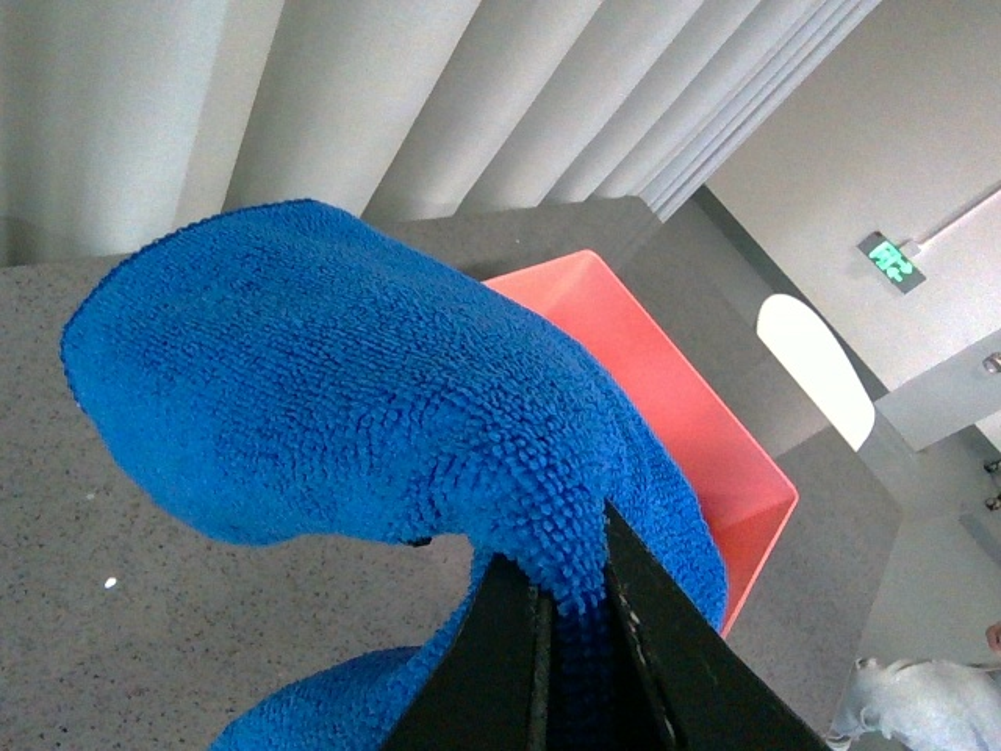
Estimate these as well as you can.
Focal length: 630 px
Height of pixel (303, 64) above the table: 0.148 metres
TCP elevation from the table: 0.330 metres
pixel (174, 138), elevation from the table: 0.112 metres
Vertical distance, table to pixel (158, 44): 0.172 metres
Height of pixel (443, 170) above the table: 0.070 metres
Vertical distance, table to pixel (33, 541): 0.000 metres
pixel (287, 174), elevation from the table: 0.042 metres
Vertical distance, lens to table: 0.404 metres
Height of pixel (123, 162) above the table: 0.074 metres
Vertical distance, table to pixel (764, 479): 0.096 metres
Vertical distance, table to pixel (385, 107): 0.141 metres
